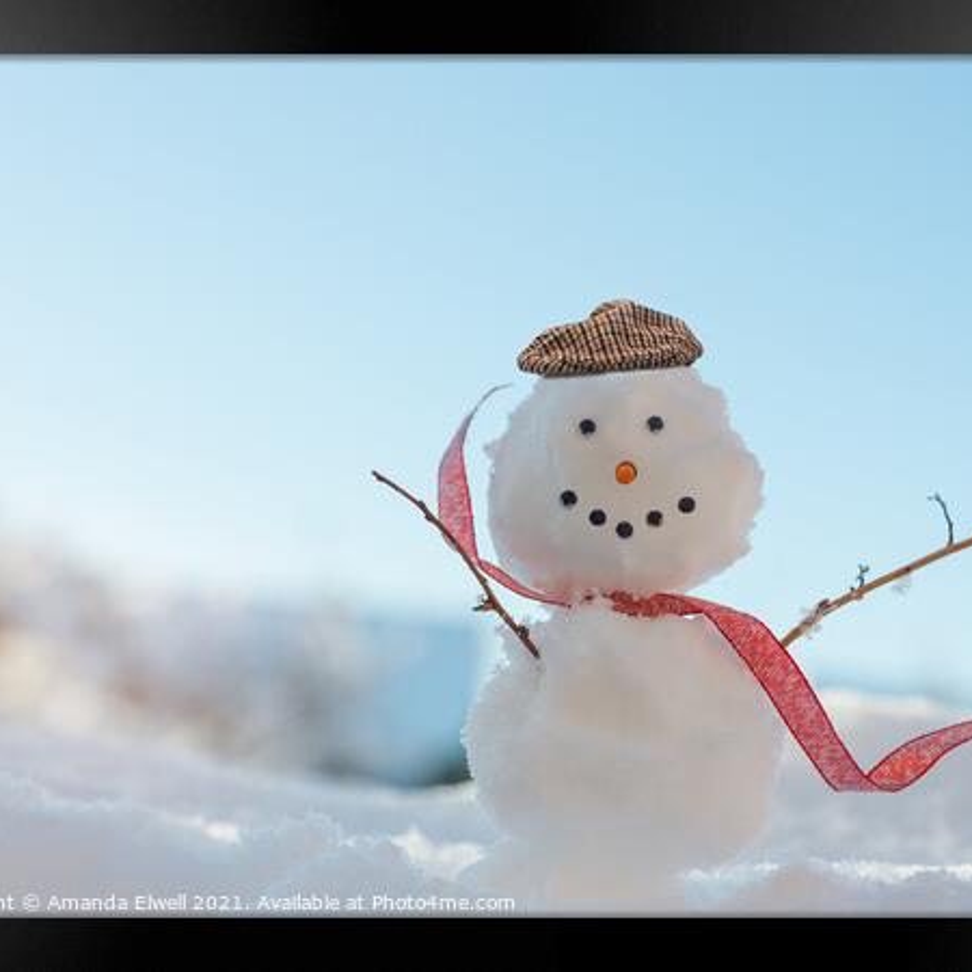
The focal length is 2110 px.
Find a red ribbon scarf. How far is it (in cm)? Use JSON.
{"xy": [737, 640], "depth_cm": 71.5}
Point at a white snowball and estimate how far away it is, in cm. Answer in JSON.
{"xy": [623, 748], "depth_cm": 70.2}
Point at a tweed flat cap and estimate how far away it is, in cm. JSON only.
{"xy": [612, 342], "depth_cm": 72.2}
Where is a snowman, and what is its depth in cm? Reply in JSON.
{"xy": [625, 633], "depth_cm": 71.0}
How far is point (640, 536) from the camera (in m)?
0.71
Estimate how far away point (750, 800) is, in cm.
71.3
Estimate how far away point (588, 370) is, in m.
0.72
